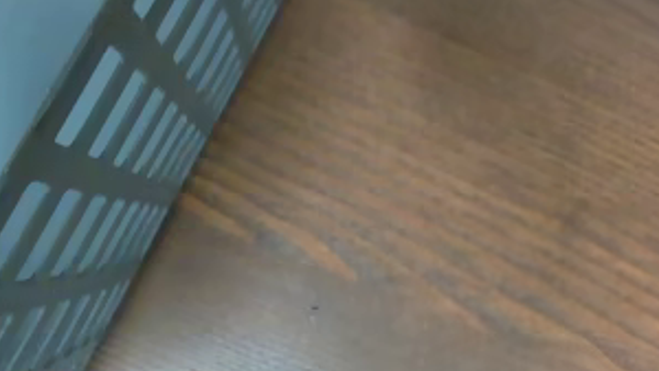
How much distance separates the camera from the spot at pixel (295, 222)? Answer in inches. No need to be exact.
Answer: 15
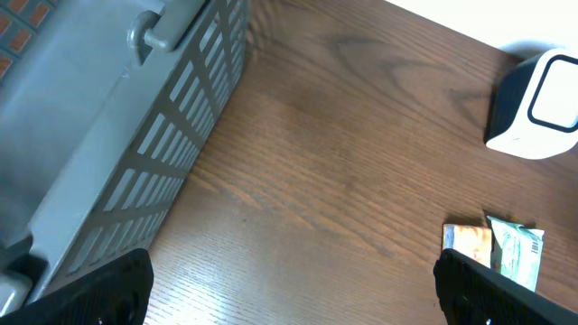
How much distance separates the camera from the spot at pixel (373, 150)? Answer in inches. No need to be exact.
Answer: 16
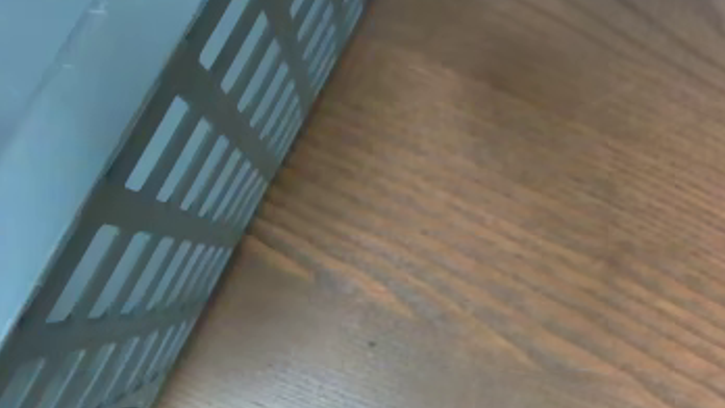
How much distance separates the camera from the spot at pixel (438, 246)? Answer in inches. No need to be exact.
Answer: 15
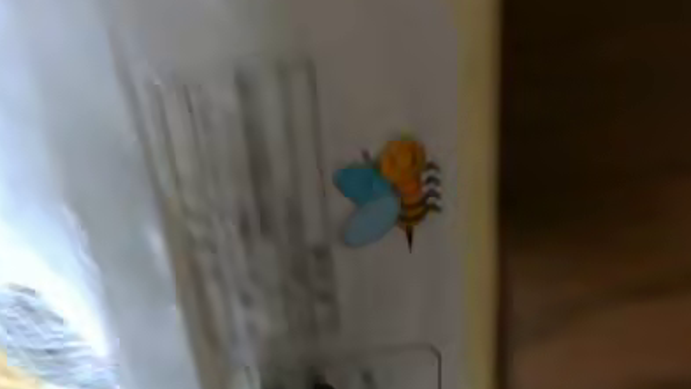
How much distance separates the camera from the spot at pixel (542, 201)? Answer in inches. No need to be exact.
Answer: 4
